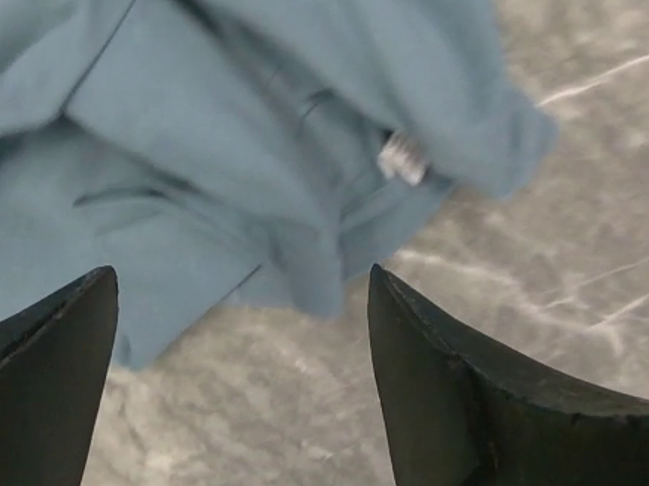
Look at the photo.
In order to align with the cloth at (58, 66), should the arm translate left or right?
Left.

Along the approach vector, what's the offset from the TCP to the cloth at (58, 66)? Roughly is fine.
9 centimeters.

